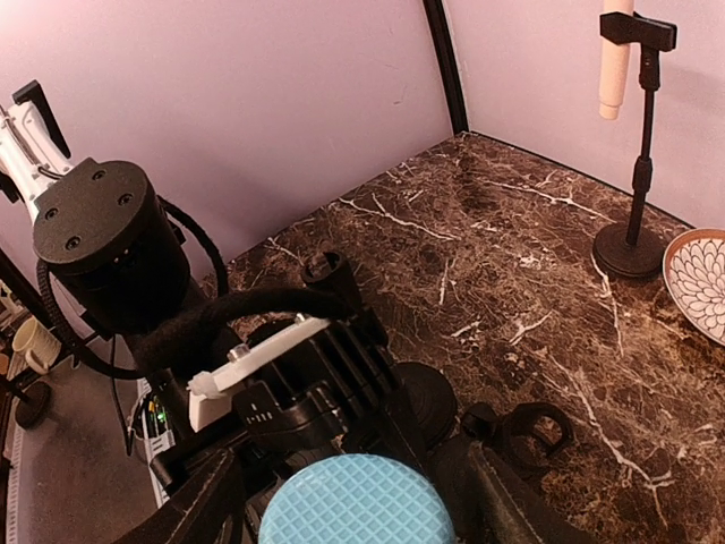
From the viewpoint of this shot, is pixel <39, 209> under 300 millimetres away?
yes

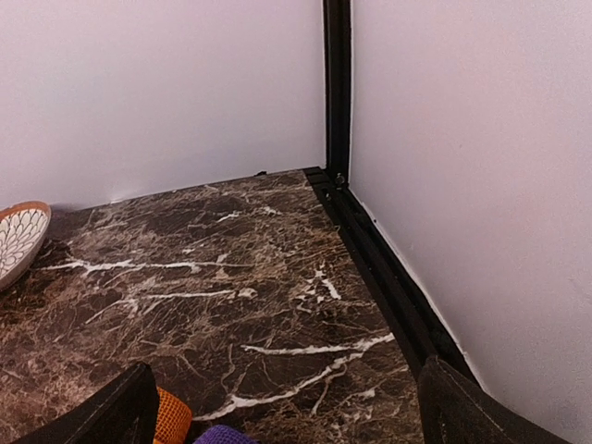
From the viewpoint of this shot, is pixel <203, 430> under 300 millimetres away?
yes

